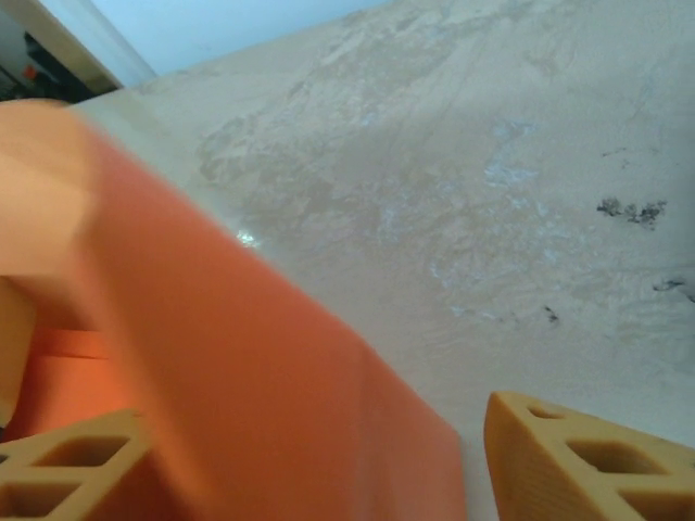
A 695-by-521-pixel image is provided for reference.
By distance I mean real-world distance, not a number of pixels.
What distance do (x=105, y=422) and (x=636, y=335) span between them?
0.728 feet

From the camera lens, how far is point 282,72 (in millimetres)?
425

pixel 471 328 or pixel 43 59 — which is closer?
pixel 471 328

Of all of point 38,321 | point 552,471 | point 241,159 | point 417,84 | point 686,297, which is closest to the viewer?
point 552,471

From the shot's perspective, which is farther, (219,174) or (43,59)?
(43,59)

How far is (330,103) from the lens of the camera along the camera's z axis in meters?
0.37

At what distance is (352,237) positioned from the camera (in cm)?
29.5

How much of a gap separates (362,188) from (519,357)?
15.9cm

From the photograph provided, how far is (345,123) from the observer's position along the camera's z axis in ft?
1.16

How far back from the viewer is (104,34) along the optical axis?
1.808 ft

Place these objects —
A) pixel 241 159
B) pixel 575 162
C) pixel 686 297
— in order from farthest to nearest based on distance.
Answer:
pixel 241 159, pixel 575 162, pixel 686 297

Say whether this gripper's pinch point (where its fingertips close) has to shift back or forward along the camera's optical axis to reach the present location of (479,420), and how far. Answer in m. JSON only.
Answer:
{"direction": "forward", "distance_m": 0.117}

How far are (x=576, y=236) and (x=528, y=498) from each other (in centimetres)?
19.6

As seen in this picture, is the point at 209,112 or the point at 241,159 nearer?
the point at 241,159

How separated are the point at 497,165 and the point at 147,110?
1.357ft

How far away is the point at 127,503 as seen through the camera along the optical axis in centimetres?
6.3

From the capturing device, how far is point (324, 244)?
0.30 metres

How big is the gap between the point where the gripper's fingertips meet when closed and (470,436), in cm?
14.1

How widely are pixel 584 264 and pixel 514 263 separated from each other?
0.116 ft

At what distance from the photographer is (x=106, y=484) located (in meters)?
0.06

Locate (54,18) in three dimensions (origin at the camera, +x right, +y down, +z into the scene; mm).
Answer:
(-368, -303, 539)

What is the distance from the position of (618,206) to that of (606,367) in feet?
0.30

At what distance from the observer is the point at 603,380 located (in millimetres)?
199

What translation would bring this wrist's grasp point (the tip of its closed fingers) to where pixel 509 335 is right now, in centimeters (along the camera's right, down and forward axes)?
(8.6, 0.7, 13.1)

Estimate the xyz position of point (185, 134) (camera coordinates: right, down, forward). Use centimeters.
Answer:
(-16.5, -12.8, 44.0)

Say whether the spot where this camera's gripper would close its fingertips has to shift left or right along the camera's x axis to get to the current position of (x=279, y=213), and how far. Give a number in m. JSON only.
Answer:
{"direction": "left", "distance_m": 0.051}

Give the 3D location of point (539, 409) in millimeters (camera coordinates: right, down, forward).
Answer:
(38, 29, 82)
